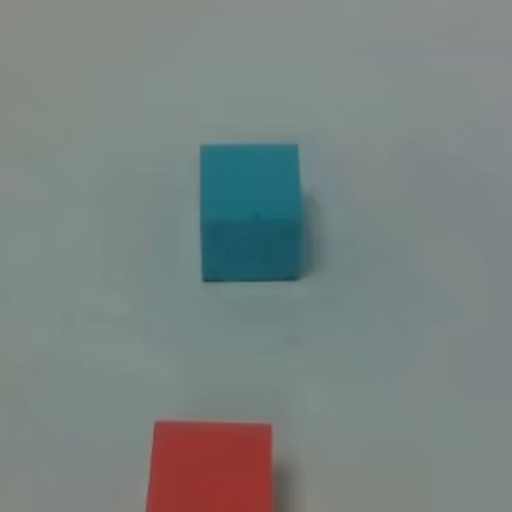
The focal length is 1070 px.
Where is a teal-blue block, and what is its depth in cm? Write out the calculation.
Position in the image: (248, 209)
Edge pixels: (252, 145), (252, 280)
Apparent size = 280 − 145 = 135 px
Real size ≈ 5.2 cm
Depth = focal length × real size ÷ apparent size = 1070 × 5.2 ÷ 135 = 41.2 cm
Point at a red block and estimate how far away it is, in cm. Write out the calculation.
Position in the image: (213, 498)
Edge pixels: (147, 502), (275, 502)
Apparent size = 275 − 147 = 128 px
Real size ≈ 3.9 cm
Depth = focal length × real size ÷ apparent size = 1070 × 3.9 ÷ 128 = 32.6 cm
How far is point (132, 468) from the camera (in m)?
0.37
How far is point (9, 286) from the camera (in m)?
0.42
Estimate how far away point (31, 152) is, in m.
0.47
